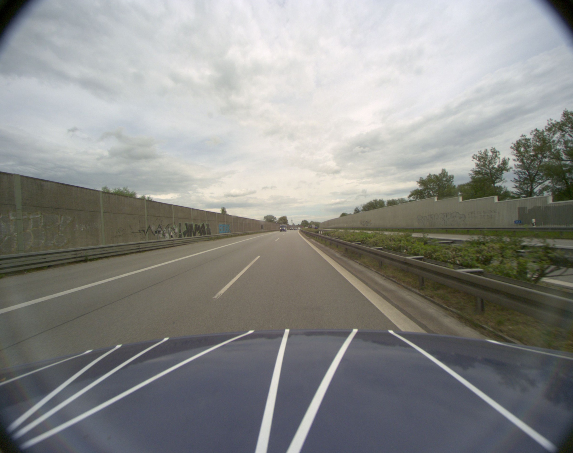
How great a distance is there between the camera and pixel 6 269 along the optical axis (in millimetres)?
7306

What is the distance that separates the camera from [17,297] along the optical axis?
532 centimetres

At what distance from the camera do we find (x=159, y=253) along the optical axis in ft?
45.9

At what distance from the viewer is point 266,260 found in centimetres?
988

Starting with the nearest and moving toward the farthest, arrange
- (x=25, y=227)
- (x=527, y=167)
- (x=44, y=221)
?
(x=25, y=227)
(x=44, y=221)
(x=527, y=167)

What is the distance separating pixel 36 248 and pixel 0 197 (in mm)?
2524

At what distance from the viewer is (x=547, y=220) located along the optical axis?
1477 centimetres

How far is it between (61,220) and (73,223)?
0.60 metres

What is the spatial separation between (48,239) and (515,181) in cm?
6428

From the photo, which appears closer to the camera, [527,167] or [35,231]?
[35,231]

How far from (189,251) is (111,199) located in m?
6.30

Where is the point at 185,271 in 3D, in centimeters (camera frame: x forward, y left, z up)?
(799, 404, -170)

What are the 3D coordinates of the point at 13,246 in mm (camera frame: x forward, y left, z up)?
(8862, 12087, -796)

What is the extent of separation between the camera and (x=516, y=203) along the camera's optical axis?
54.5 feet

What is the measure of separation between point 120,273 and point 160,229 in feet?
40.4

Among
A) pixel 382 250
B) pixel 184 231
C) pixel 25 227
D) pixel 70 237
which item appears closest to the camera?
pixel 382 250

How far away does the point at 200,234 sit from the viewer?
26914mm

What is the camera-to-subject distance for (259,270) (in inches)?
309

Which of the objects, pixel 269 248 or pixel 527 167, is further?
pixel 527 167

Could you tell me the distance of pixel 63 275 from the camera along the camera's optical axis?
788cm

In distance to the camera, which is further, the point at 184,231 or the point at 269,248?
the point at 184,231

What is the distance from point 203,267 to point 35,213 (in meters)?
8.90

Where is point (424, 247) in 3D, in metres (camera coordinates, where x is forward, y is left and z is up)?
(5.81, -3.95, -0.54)
